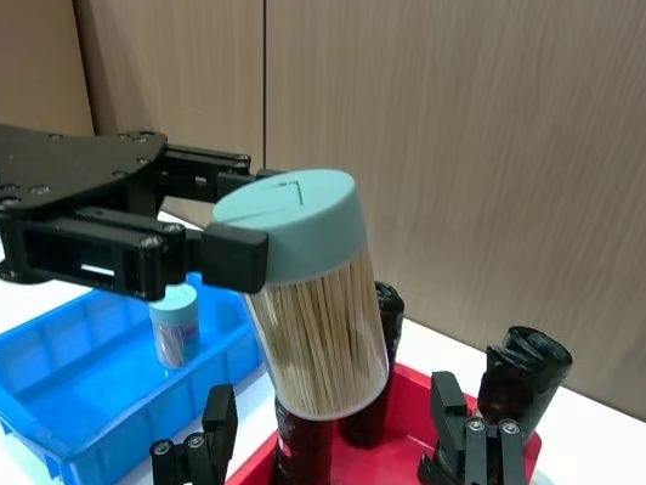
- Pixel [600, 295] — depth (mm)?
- It's about 474 millimeters away.
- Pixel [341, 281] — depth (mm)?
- It's about 152 millimeters away.
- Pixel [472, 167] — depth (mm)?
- It's about 505 millimeters away.
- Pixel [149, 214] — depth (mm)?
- It's about 181 millimeters away.
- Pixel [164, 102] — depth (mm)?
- It's about 758 millimeters away.
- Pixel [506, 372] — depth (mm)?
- It's about 332 millimeters away.
